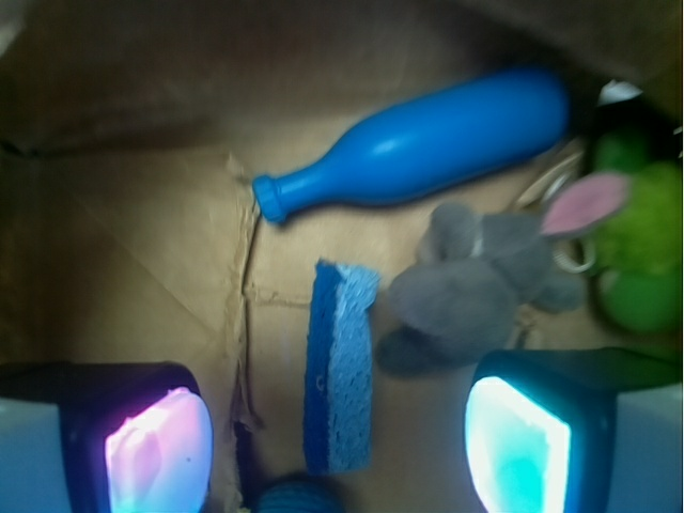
The distance between the lens and point [145, 112] is 0.135 m.
The scene depth at point [179, 305] is 0.136 m.
The estimated depth of point [239, 203] from the camera is 0.137 m.
The distance separating point [76, 95] and point [179, 305] is roughly 0.084 m.
